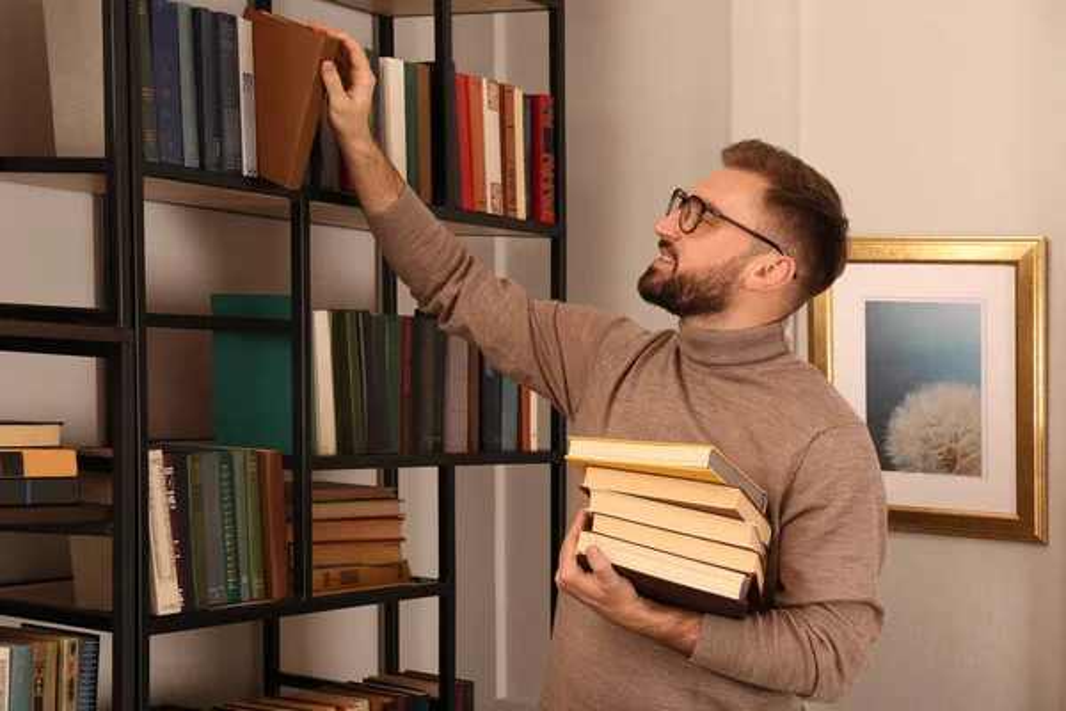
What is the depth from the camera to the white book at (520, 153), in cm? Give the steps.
Opposite edges: (517, 87), (521, 219)
Real span parallel to the image plane ≈ 27.3 cm
Span in pixels = √((521 − 517)² + (219 − 87)²) = 132 px
Focal length ≈ 1440 px
Distance from the camera = focal length × real span ÷ span in pixels = 1440 × 27.3 ÷ 132 = 297.8 cm
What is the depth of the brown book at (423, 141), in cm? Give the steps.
Opposite edges: (423, 62), (424, 201)
Real span parallel to the image plane ≈ 26.4 cm
Span in pixels = √((424 − 423)² + (201 − 62)²) = 139 px
Distance from the camera = focal length × real span ÷ span in pixels = 1440 × 26.4 ÷ 139 = 273.5 cm
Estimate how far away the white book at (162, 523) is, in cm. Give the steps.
Opposite edges: (161, 449), (167, 614)
Real span parallel to the image plane ≈ 26.2 cm
Span in pixels = √((167 − 161)² + (614 − 449)²) = 165 px
Distance from the camera = focal length × real span ÷ span in pixels = 1440 × 26.2 ÷ 165 = 228.7 cm
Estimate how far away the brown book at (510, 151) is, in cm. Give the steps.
Opposite edges: (509, 84), (509, 216)
Real span parallel to the image plane ≈ 27.0 cm
Span in pixels = 216 − 84 = 132 px
Distance from the camera = focal length × real span ÷ span in pixels = 1440 × 27.0 ÷ 132 = 294.5 cm
